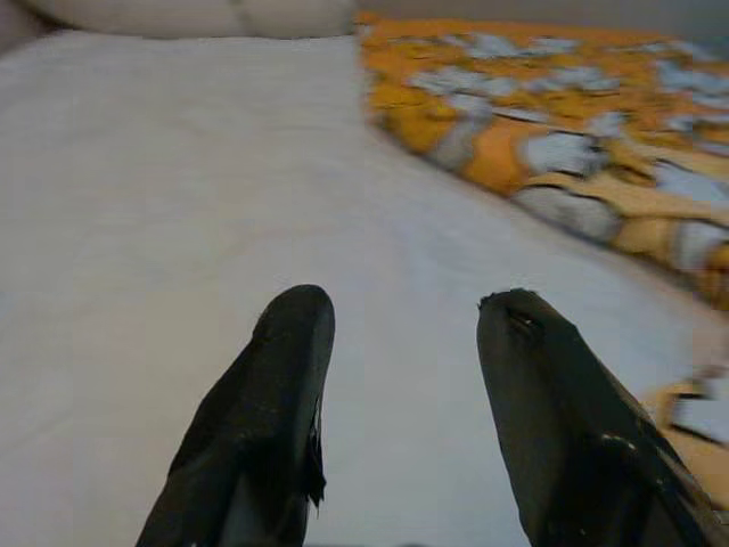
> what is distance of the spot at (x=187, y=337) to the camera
371 mm
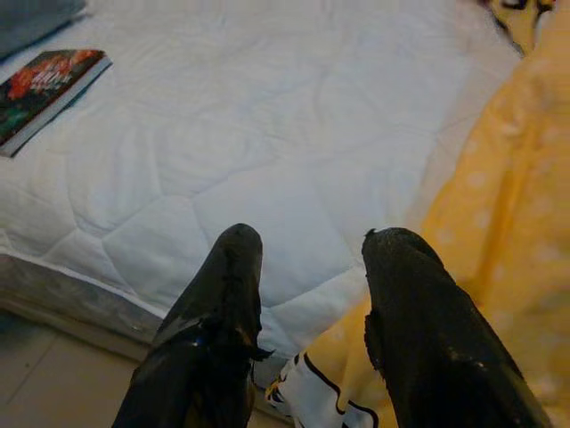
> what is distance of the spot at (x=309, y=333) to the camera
301 mm
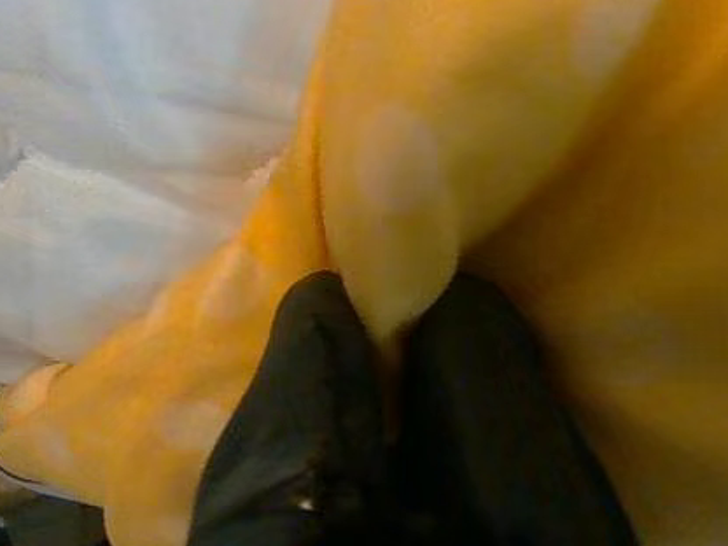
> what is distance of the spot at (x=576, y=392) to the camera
78 mm
